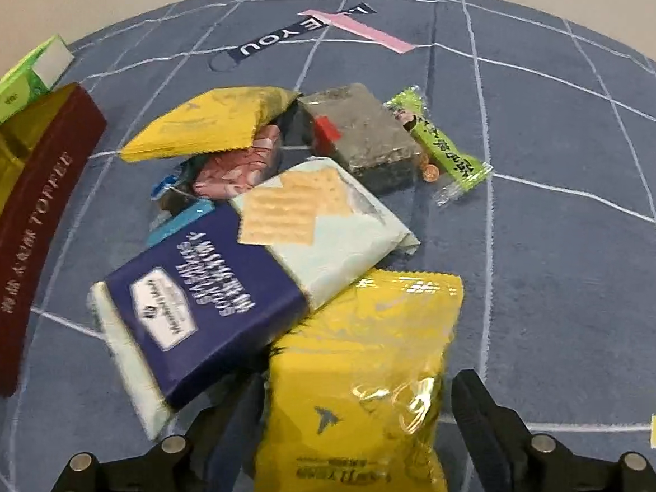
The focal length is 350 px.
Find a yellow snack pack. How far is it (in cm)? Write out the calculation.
Position in the image: (356, 374)
Edges: (270, 384), (440, 397)
Size in the image = √((440 − 270)² + (397 − 384)²) = 170 px
Real size ≈ 5.9 cm
Distance from the camera = focal length × real size ÷ size in the image = 350 × 5.9 ÷ 170 = 12.1 cm
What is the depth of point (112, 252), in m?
0.16
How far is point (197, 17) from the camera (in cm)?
27.4
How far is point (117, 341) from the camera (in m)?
0.10
